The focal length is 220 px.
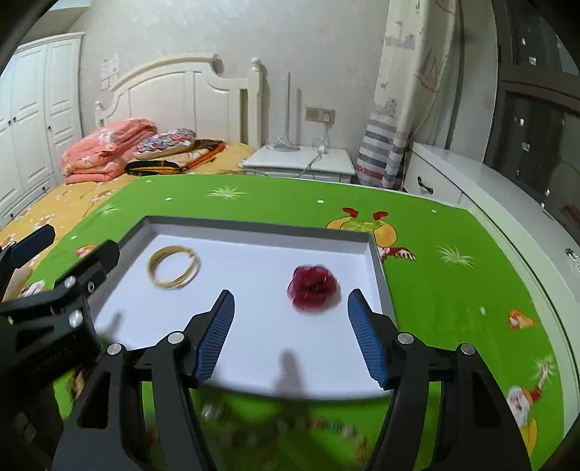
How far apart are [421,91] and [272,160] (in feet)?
2.473

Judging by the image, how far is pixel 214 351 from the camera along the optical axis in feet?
0.262

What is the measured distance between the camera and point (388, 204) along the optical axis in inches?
14.57

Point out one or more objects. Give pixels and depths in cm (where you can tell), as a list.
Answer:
- tray [377,265]: 20.8 cm
- white cabinet [508,196]
- green patterned cloth [453,290]: 21.1 cm
- dark red fabric rose [313,288]: 19.1 cm

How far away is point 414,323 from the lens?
0.181 meters

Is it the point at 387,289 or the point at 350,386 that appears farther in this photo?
the point at 387,289

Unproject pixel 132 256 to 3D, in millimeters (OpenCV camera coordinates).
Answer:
(-201, 22, 231)

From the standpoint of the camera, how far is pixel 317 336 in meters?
0.173

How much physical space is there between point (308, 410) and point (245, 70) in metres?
1.501

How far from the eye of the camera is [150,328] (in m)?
0.165

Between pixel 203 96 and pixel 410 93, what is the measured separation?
3.917 ft

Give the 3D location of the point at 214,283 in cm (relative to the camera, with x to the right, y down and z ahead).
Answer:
(-7.8, 4.5, 21.3)

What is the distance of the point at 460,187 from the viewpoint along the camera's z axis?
0.432 meters

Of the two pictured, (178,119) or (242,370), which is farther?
(178,119)

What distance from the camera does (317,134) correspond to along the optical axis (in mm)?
1254

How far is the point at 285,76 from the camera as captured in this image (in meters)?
1.060

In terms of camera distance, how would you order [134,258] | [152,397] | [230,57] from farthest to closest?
1. [230,57]
2. [134,258]
3. [152,397]

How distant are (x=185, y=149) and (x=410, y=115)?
3.437 feet
